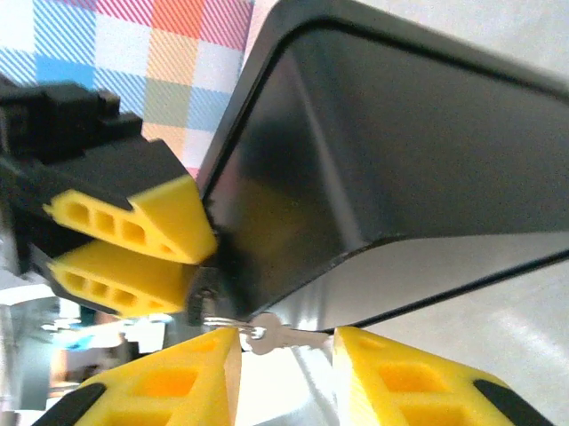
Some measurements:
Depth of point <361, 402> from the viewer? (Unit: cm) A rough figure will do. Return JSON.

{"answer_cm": 6}

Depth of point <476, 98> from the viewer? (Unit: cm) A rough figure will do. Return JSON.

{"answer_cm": 13}

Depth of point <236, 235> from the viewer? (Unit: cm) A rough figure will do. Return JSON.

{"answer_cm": 14}

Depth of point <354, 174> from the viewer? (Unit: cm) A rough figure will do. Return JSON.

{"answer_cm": 8}

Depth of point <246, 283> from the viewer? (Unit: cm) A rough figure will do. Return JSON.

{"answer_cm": 13}

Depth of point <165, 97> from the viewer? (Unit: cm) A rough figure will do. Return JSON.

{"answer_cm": 69}

